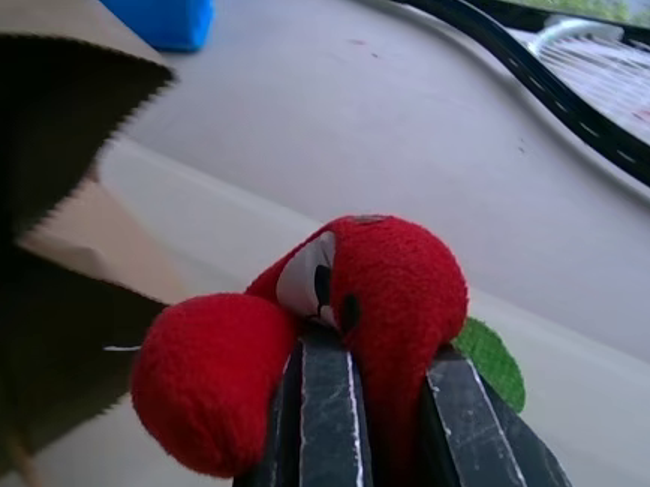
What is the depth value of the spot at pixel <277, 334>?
8.2 centimetres

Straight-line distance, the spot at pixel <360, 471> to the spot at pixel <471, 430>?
1.4 centimetres

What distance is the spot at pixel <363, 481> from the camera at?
6.0 centimetres

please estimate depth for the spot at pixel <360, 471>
6.1 centimetres

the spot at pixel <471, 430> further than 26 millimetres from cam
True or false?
True

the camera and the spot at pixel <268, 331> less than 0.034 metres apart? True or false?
False

